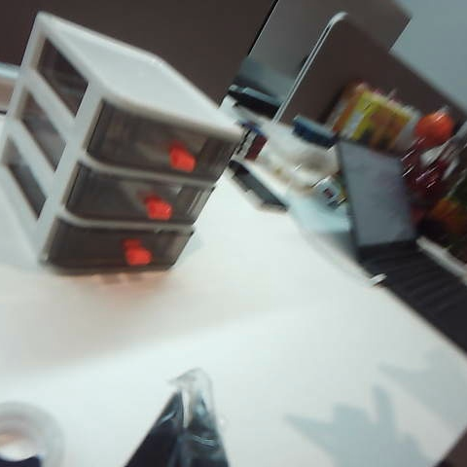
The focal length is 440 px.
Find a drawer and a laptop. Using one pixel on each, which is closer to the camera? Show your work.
Drawer: pixel (118, 160), depth ≈ 32.7 cm
Laptop: pixel (378, 198), depth ≈ 79.6 cm
Depths: 32.7 < 79.6
Closer to the camera: drawer
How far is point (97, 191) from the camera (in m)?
0.34
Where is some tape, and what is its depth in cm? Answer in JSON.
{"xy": [4, 439], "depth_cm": 23.3}
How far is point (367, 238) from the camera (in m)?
0.73
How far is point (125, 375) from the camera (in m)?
0.31
